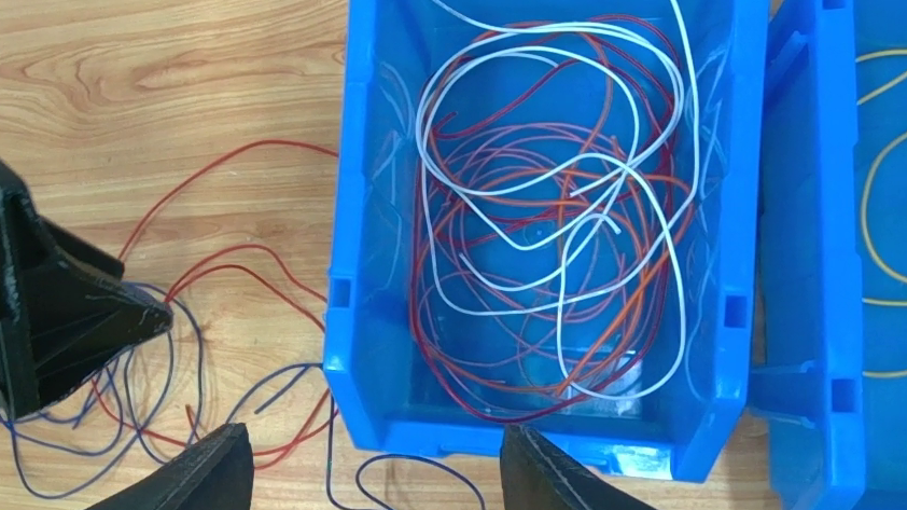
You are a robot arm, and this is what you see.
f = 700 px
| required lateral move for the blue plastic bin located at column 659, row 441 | Right. |
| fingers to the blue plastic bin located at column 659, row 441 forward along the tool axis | 8.0 centimetres. |
